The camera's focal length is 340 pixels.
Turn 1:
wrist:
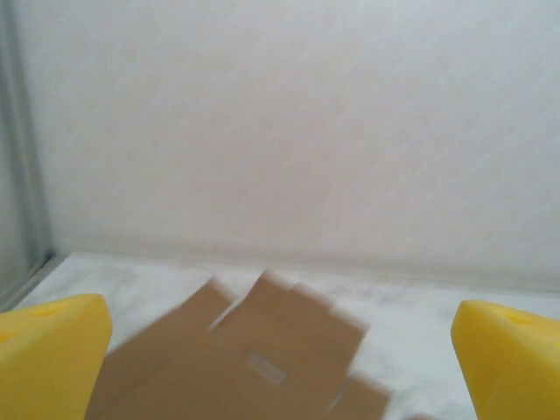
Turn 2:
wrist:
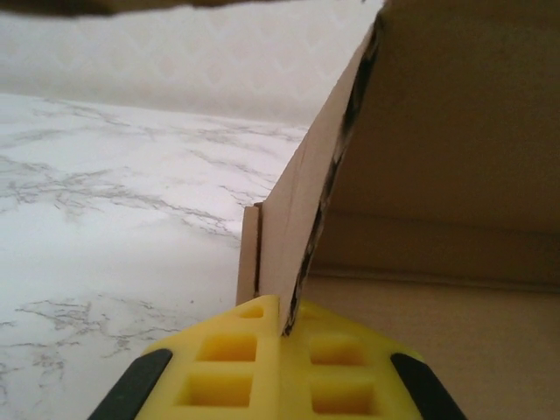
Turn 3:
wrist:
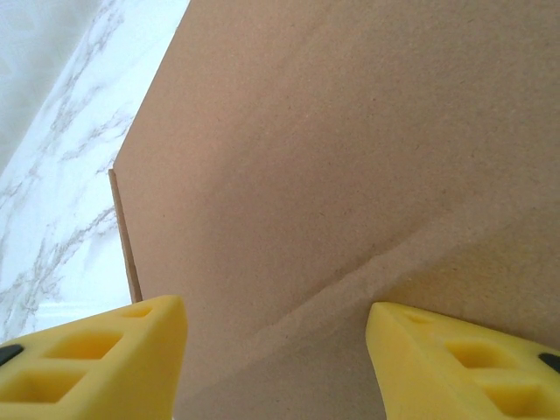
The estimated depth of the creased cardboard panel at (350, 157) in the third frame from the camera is 103 millimeters.
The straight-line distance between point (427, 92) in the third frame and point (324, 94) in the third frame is 34 millimeters.
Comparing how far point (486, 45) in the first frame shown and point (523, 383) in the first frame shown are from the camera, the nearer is point (523, 383) in the first frame shown.
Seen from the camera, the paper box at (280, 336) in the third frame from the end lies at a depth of 418 millimeters.
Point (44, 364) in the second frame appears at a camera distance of 170 millimeters.
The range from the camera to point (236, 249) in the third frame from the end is 572 millimeters.
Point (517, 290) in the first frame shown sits 583 millimeters from the camera.
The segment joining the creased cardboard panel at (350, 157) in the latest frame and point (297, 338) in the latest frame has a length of 61 millimeters.
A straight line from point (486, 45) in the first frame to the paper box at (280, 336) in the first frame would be 460 millimeters long.
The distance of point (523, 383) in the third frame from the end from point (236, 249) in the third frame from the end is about 518 millimeters.
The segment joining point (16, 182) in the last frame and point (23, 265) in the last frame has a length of 121 millimeters.
